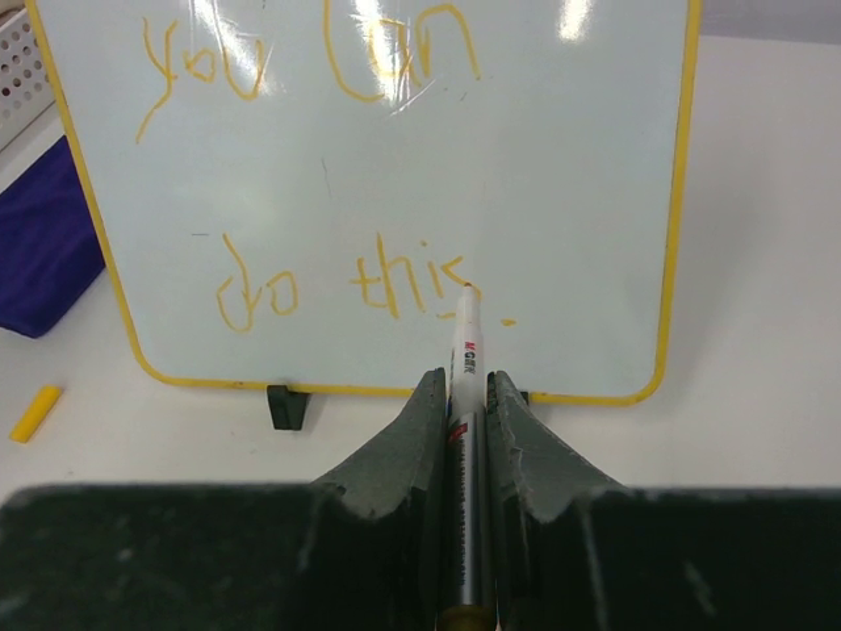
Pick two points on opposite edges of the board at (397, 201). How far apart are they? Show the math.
True size ≈ 34.5 cm
Edge pixels: (90, 201), (680, 201)
Size in the image = 680 − 90 = 590 px
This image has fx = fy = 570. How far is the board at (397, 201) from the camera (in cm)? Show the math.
Distance from the camera = focal length × true size / size in the image = 570 × 34.5 / 590 = 33.3 cm
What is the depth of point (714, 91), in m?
0.539
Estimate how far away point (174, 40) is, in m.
0.307
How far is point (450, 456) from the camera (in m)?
0.109
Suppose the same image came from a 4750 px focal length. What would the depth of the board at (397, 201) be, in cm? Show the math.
Distance from the camera = focal length × true size / size in the image = 4750 × 34.5 / 590 = 277.8 cm
